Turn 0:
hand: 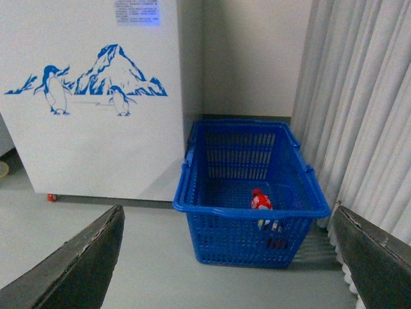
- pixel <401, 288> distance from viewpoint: 70 mm
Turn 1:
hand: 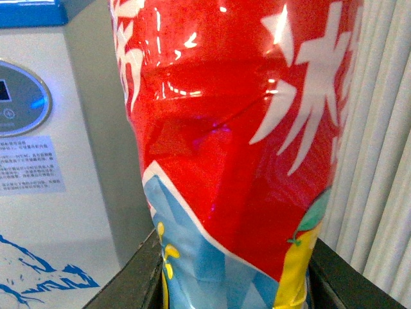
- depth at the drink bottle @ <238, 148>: 58 mm
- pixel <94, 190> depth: 318 mm
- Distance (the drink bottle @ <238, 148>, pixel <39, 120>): 283 mm
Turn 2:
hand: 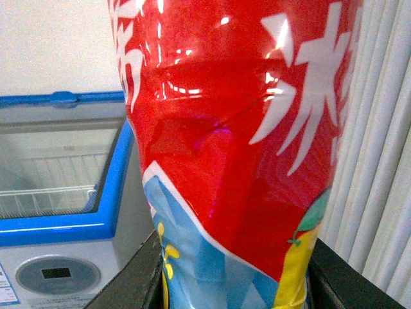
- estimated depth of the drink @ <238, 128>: 55 mm
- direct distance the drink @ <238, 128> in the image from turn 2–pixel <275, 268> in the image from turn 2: 36 mm
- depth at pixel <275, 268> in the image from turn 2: 62 mm
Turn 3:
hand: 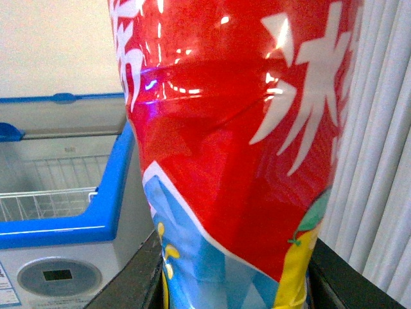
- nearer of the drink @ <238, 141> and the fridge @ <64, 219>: The drink
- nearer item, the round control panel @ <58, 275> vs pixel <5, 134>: The round control panel @ <58, 275>
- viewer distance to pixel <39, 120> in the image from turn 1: 270 mm
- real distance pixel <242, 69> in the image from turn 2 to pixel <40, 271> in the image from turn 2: 443 mm
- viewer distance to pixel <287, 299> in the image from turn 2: 65 mm
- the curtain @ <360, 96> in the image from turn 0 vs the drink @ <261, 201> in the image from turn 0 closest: The curtain
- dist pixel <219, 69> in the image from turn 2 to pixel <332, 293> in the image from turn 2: 60 mm
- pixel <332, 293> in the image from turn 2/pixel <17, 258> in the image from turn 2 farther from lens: Pixel <17, 258> in the image from turn 2
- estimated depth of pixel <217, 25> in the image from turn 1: 57 mm
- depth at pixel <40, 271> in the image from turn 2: 371 mm
